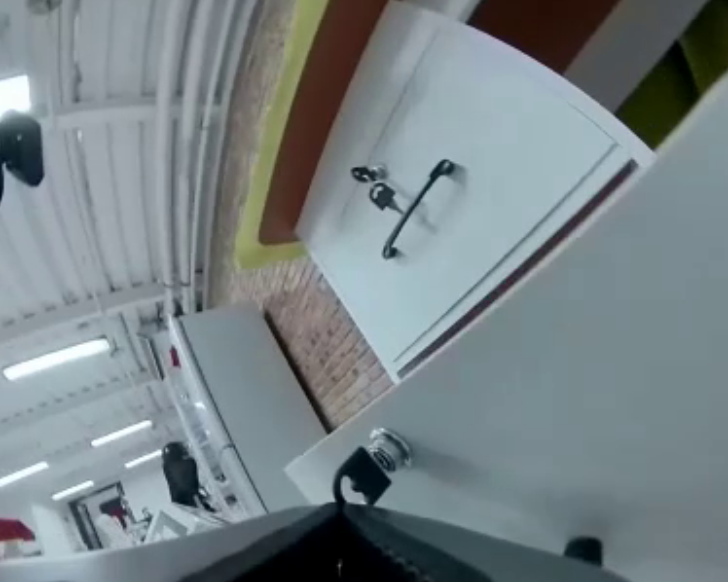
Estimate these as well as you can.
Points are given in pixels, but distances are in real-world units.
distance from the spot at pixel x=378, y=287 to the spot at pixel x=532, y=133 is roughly 214 millimetres
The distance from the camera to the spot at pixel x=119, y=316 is 2715 millimetres.
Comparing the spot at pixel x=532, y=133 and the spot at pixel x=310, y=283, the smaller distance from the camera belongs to the spot at pixel x=532, y=133.
